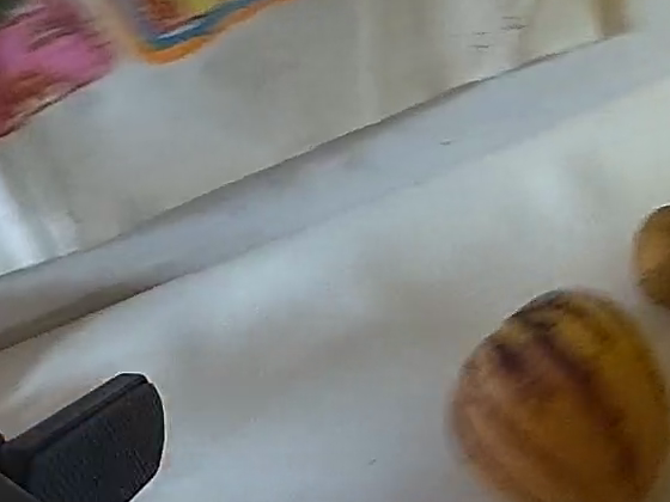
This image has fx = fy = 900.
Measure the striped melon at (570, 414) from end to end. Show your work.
Real size ≈ 4.7 cm
Endpoints: (494, 491), (646, 339)
Apparent size = √((646 - 494)² + (491 - 339)²) = 215 px
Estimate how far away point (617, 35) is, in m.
0.29
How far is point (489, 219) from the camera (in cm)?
27.6
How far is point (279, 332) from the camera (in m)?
0.26
